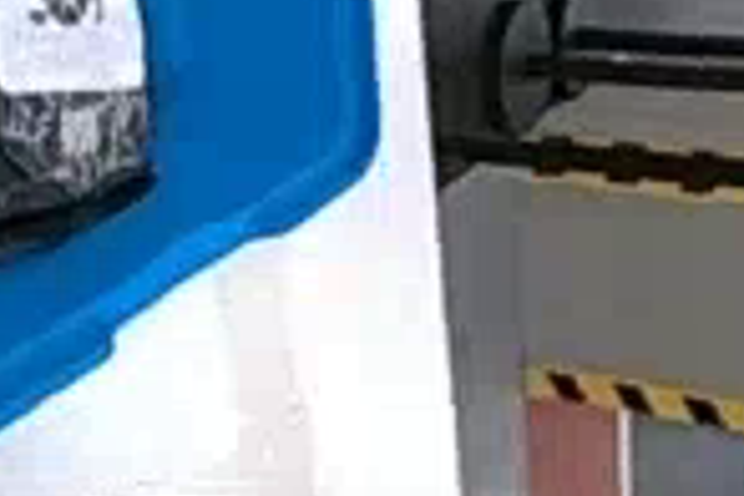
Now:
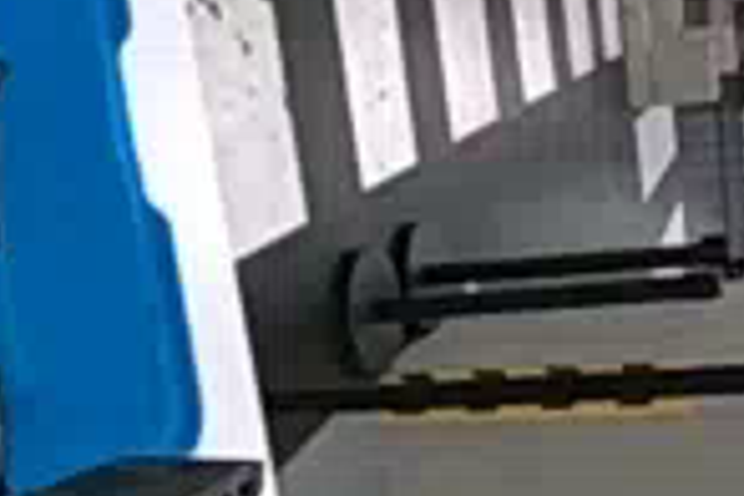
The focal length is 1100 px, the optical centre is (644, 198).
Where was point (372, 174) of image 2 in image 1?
out of view
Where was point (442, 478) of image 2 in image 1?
[571, 243]
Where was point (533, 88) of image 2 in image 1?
out of view
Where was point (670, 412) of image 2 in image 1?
out of view
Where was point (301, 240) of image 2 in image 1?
out of view
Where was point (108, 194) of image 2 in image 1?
out of view
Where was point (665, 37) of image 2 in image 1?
out of view
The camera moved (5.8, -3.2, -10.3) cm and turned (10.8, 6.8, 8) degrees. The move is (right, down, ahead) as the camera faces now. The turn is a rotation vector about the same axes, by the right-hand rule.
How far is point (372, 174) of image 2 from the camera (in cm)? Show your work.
Same point in image 1: out of view, so can't triangulate
Estimated depth ~ 285.4 cm
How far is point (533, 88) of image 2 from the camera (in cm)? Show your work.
Same point in image 1: out of view, so can't triangulate
Estimated depth ~ 456.0 cm
